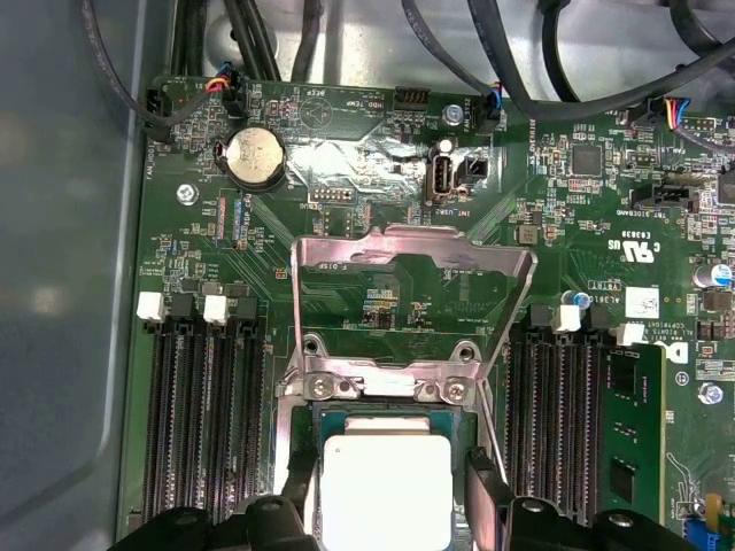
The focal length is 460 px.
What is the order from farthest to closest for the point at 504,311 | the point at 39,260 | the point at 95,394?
the point at 504,311 > the point at 95,394 > the point at 39,260

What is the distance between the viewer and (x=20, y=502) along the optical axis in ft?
0.36

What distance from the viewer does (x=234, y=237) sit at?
162 millimetres

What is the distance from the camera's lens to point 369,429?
152mm

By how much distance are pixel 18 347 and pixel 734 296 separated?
0.759 ft

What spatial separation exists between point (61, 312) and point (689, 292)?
21.1 centimetres

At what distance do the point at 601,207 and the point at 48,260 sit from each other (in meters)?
0.18

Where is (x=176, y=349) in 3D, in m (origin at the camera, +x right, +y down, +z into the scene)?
(-0.064, 0.024, 0.155)

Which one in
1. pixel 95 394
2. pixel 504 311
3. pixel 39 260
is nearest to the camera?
pixel 39 260

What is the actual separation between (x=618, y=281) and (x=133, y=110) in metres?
0.18

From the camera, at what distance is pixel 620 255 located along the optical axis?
0.17 m

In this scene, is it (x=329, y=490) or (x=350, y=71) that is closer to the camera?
(x=329, y=490)

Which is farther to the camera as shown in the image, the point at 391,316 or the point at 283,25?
the point at 283,25

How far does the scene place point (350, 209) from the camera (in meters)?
0.17

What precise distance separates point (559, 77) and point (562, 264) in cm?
7.4

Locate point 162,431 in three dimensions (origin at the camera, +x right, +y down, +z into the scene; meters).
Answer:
(-0.069, 0.051, 0.153)

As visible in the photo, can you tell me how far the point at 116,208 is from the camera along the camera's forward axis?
0.492 feet

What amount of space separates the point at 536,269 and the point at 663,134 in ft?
0.24

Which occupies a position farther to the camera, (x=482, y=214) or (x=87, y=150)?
(x=482, y=214)

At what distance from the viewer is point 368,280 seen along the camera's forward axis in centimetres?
16.4

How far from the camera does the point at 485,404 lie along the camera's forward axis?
15.6cm

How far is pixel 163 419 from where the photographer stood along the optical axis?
153 mm

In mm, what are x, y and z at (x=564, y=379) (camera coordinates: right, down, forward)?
(71, 35, 161)
